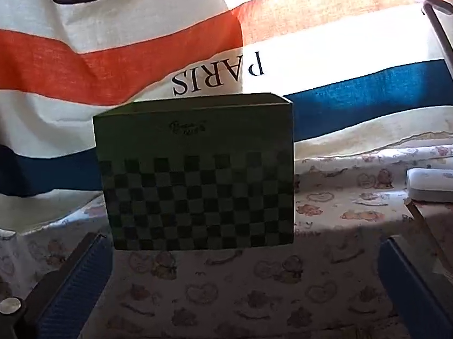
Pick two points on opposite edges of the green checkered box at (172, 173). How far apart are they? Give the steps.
Physical span ≈ 17.3 cm
Endpoints: (100, 175), (293, 170)
Span in pixels = √((293 - 100)² + (175 - 170)²) = 193 px
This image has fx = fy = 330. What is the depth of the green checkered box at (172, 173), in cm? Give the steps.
Depth = focal length × physical span / span in pixels = 330 × 17.3 / 193 = 29.6 cm
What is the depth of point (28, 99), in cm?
30.4
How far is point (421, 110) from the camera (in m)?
0.413
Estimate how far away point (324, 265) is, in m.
0.330
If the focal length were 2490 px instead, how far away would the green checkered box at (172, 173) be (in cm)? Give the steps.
Depth = focal length × physical span / span in pixels = 2490 × 17.3 / 193 = 223.2 cm
